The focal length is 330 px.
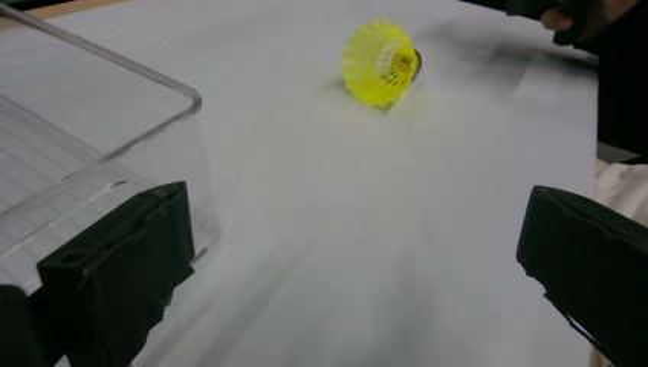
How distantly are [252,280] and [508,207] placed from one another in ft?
0.527

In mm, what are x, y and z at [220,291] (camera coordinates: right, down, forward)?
(-47, 49, 151)

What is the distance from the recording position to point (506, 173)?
231 mm

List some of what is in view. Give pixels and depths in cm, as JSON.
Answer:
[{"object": "shuttlecock", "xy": [379, 61], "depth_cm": 28.0}]

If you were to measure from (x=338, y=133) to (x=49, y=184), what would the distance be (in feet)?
0.585

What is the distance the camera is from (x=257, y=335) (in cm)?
13.9

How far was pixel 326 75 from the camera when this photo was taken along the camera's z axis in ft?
1.010

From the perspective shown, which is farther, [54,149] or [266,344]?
[54,149]

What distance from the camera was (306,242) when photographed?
0.174m

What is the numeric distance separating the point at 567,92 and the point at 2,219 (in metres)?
0.445

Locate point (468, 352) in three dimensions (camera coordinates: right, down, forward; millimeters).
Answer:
(62, 73, 142)

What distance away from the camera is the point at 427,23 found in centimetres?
44.1

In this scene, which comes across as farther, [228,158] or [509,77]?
[509,77]

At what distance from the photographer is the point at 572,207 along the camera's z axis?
7.4 centimetres

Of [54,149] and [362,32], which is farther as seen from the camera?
[362,32]

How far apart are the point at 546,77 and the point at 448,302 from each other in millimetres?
315

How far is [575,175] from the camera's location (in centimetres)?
23.7

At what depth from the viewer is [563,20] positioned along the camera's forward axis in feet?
1.109
